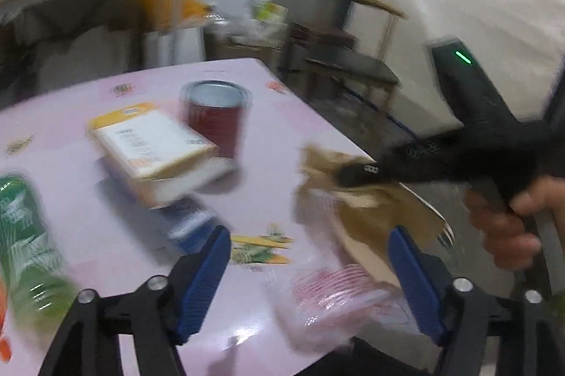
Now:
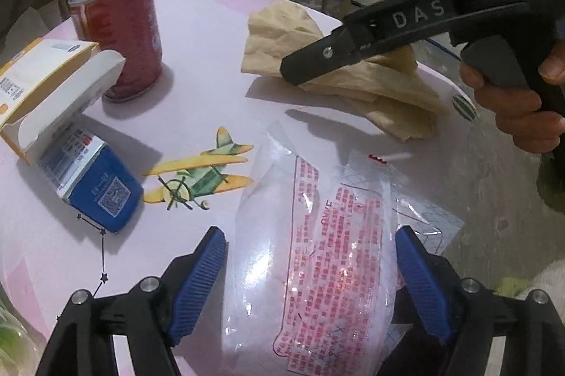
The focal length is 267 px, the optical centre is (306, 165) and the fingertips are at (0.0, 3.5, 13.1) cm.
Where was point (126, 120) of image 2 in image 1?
[208, 195]
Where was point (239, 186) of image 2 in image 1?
[282, 262]
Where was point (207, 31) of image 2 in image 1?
[271, 140]
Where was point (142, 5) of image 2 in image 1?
[240, 120]
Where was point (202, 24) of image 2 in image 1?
[266, 132]
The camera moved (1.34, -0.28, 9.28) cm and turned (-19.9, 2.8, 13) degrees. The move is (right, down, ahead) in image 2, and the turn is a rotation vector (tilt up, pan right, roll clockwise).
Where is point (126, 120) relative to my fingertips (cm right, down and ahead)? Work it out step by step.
Match in image 1: (208, 195)
Lens distortion: too large to triangulate
Depth by eye ≈ 15.5 cm
Right of the camera ≈ -12.6 cm
Down from the camera ≈ -3.1 cm
From the fingertips = (right, down, depth) - fingertips = (-12.6, -3.1, 15.5) - (0.0, 3.5, 13.1) = (-12.6, -6.6, 2.4) cm
Would the fingertips close on that exact spot? no
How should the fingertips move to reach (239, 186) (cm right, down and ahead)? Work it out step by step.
Match in image 1: (282, 262)
Lens distortion: small
With the camera's turn undone = (282, 262) rotated by (19.9, -2.8, -13) degrees = (282, 170)
Disparity in x = 282 - 239 = 43 px
Pixels from centre = 282 - 306 = -24 px
Depth = (focal length · move right - pixels from centre · move ahead) / disparity = (267 · 1.34 - (-24) · 9.28) / 43 = (357.78 - (-222.72)) / 43 = 580.5 / 43 = 13.5 cm
Right of the camera = (x - centre x) · depth / focal length = (239 - 306) · 13.5 / 267 = -3.4 cm
Down from the camera = (y - centre y) · depth / focal length = (186 - 165) · 13.5 / 267 = 1.1 cm
From the fingertips = (right, down, depth) - fingertips = (-3.4, 1.1, 13.5) - (0.0, 3.5, 13.1) = (-3.4, -2.4, 0.4) cm
Would the fingertips close on that exact spot? no
